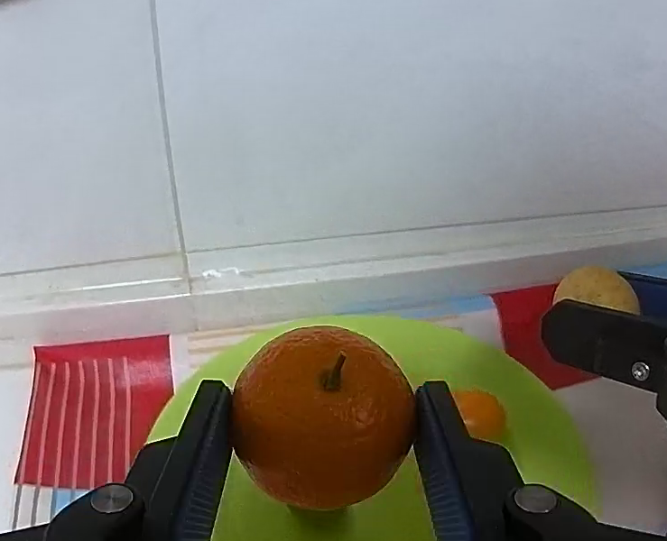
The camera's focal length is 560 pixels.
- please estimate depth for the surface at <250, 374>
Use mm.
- 110 mm
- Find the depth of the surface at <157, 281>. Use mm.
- 319 mm
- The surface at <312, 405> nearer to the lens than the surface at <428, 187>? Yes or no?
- yes
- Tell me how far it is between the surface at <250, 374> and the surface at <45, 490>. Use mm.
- 202 mm
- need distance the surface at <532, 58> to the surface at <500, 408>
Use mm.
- 194 mm
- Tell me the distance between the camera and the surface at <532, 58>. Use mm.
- 285 mm
